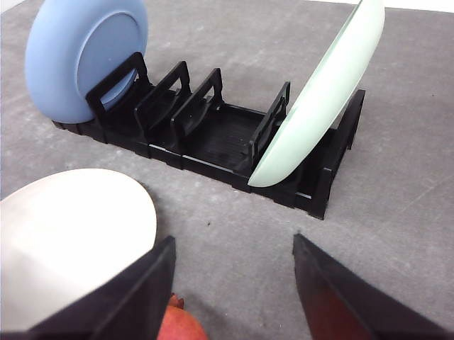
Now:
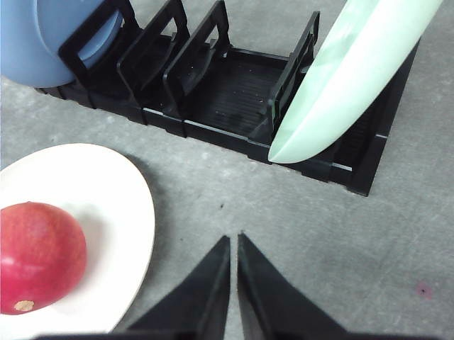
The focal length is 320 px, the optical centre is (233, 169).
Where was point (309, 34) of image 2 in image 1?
[282, 97]
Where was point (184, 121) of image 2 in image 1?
[182, 156]
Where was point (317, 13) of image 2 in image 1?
[288, 82]
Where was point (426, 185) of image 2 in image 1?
[368, 213]
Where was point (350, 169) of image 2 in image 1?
[310, 197]
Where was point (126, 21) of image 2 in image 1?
[140, 77]
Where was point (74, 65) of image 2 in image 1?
[96, 107]
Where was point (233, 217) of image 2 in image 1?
[217, 232]
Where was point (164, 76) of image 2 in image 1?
[172, 120]
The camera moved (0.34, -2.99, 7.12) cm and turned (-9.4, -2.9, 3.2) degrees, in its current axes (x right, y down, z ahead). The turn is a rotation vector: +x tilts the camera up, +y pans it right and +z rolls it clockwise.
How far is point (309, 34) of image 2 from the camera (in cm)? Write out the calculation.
Match in image 1: (282, 97)
Lens distortion: small
With the camera's turn undone = (282, 97) rotated by (9.4, 2.9, -3.2) degrees = (296, 35)
Parallax in x = 296 - 309 = -13 px
Pixels from centre = 296 - 233 = 63 px
Depth = (focal length * move right - pixels from centre * move ahead) / parallax = (320 * 0.34 - 63 * 7.12) / (-13) = (108.8 - 448.56) / (-13) = -339.76 / (-13) = 26.1 cm
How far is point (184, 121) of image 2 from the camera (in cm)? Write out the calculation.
Match in image 1: (182, 156)
Lens distortion: small
With the camera's turn undone = (182, 156) rotated by (9.4, 2.9, -3.2) degrees = (196, 105)
Parallax in y = 105 - 121 = -16 px
Pixels from centre = 105 - 169 = -64 px
Depth = (focal length * move down - pixels from centre * move ahead) / parallax = (320 * (-2.99) - (-64) * 7.12) / (-16) = (-956.8 - (-455.68)) / (-16) = -501.12 / (-16) = 31.3 cm
